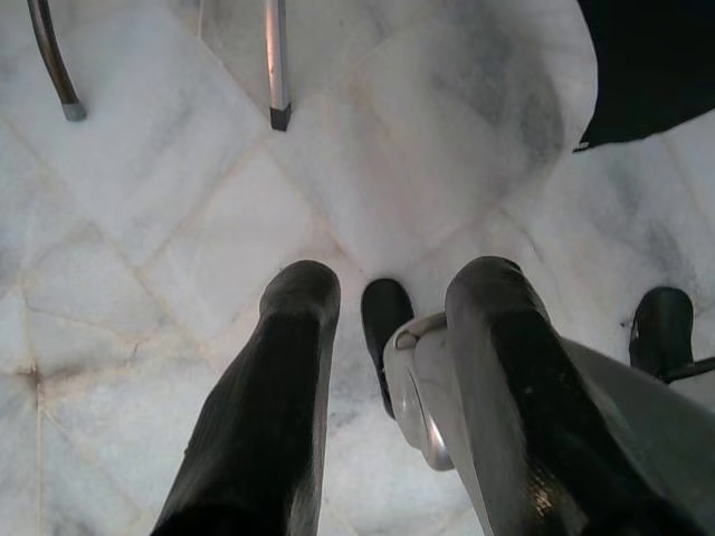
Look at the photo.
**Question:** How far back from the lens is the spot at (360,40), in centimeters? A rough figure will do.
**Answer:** About 60 cm.

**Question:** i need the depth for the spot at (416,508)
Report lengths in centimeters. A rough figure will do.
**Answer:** About 61 cm.

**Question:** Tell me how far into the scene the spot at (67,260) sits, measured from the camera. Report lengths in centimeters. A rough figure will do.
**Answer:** About 62 cm.

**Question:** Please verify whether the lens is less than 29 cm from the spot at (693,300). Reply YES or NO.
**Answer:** NO.

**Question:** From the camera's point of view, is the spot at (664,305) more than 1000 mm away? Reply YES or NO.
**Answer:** NO.

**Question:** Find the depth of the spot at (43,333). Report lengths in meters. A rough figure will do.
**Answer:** About 0.62 m.

